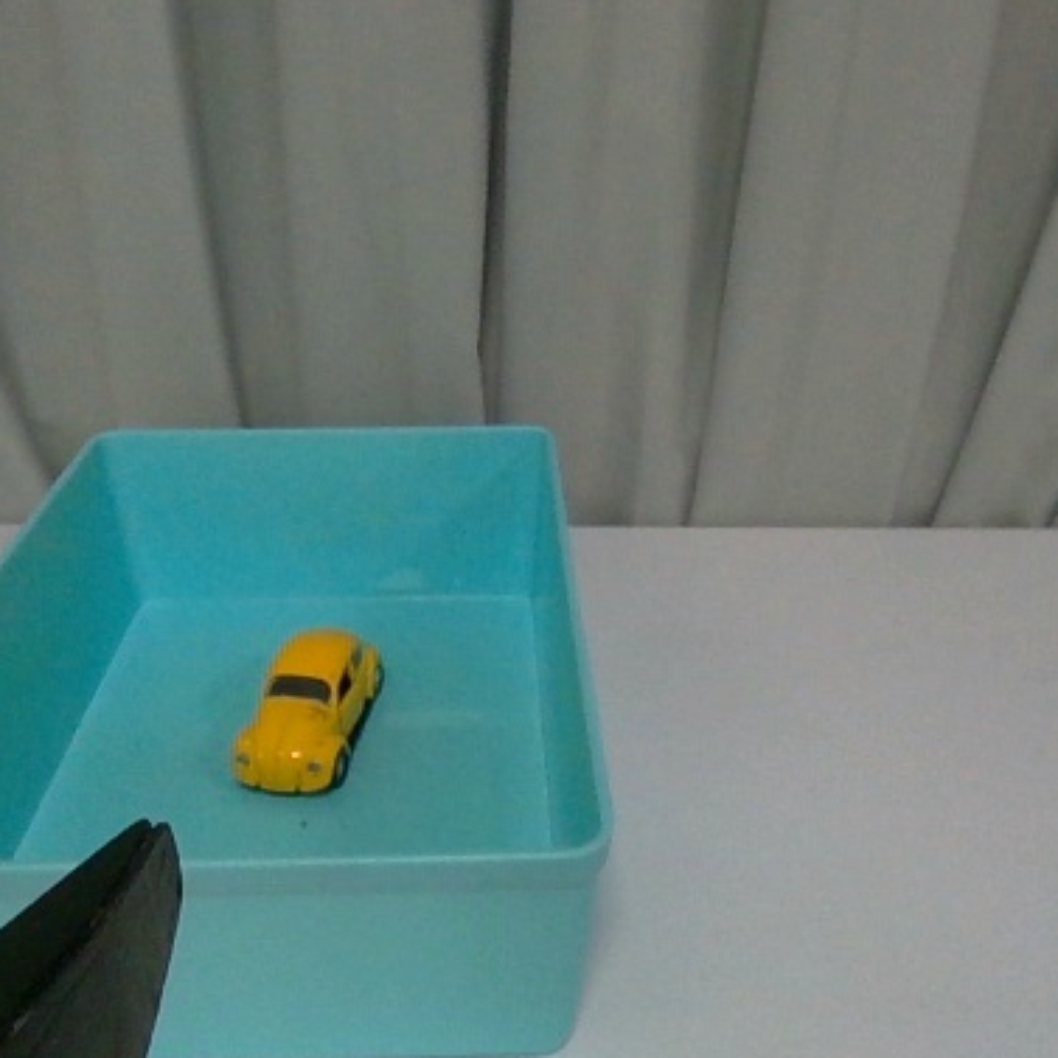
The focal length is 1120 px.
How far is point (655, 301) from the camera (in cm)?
59.2
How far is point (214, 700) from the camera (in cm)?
53.7
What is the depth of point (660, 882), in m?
0.45
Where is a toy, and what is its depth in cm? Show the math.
Position in the image: (326, 674)
Edges: (262, 695), (354, 731)
Apparent size = sqrt((354 - 262)^2 + (731 - 695)^2) = 99 px
Actual size ≈ 4.2 cm
Depth = focal length * actual size / apparent size = 1120 * 4.2 / 99 = 47.5 cm
